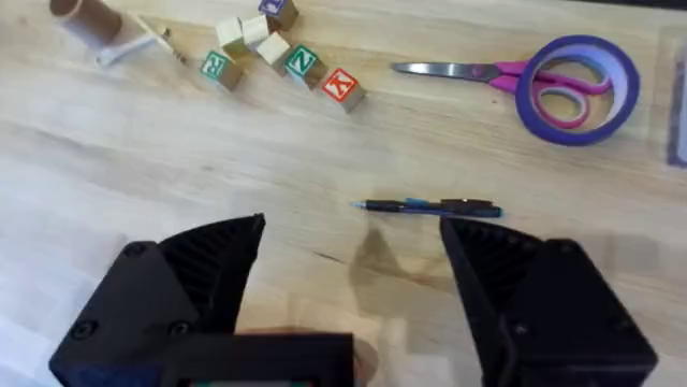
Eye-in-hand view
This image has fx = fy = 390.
Range to the surface at (412, 309)? [cm] Roughly is fine.
Approximately 37 cm
What's the depth of the black pen at (430, 206) in this frame? [cm] Roughly is fine.
Approximately 38 cm
Distance of the surface at (24, 220) relative to the toy blocks at (278, 48)? [cm] Roughly is fine.
Approximately 40 cm
Estimate the distance that separates the black pen at (430, 206) and the surface at (90, 215). [cm] Roughly is fine.
Approximately 41 cm
Depth estimate for the surface at (433, 110), please. [cm] Roughly is fine.
Approximately 41 cm
Range to the surface at (304, 292)? [cm] Roughly is fine.
Approximately 40 cm
Which sits closer to the camera, the surface at (541, 54) or the toy blocks at (278, 48), in this frame?
The surface at (541, 54)
Which sits closer to the camera, the surface at (24, 220) or the surface at (566, 86), in this frame?
The surface at (566, 86)
